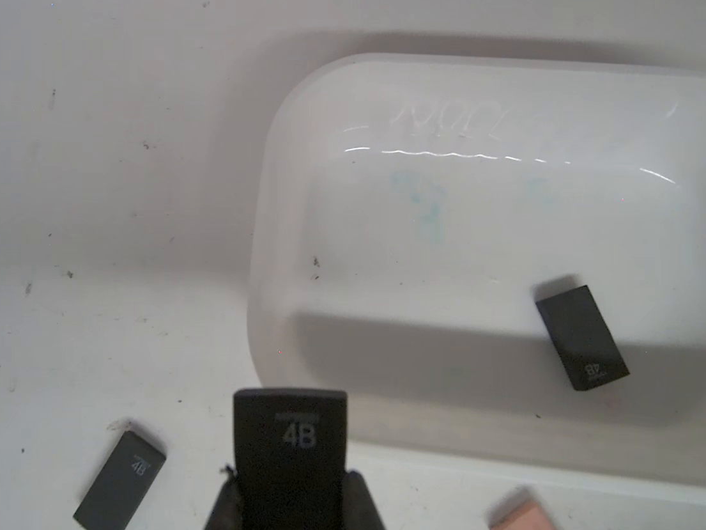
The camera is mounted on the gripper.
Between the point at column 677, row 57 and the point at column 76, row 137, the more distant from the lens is the point at column 677, row 57.
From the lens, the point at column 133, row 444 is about 8.2 inches away.
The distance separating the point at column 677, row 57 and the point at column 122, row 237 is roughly 13.8 inches.
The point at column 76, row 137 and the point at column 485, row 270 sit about 10.1 inches from each other.
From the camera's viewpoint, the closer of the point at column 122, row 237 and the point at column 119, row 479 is the point at column 119, row 479.
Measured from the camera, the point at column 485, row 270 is 9.8 inches away.
